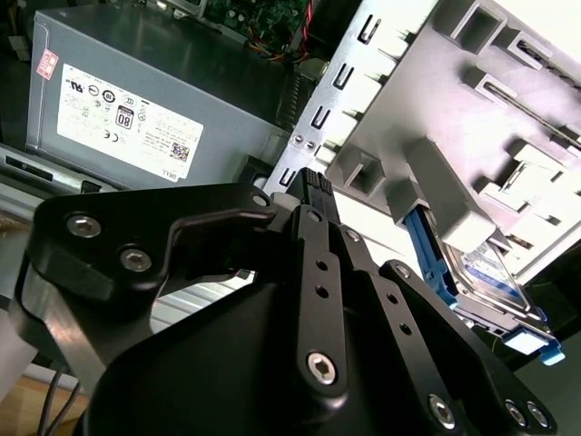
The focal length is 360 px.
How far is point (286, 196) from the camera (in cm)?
14.2
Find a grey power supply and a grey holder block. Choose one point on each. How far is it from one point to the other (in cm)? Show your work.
Grey power supply: pixel (148, 100), depth ~ 19.3 cm
Grey holder block: pixel (511, 38), depth ~ 28.2 cm
Difference in the image plane ~ 26.5 cm
Depth difference = 28.2 - 19.3 = 8.9 cm
Total distance = sqrt(difference in the image plane**2 + depth difference**2) = sqrt(26.5**2 + 8.9**2) = 28.0 cm
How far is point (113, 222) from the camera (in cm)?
7.7
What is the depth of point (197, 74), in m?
0.203
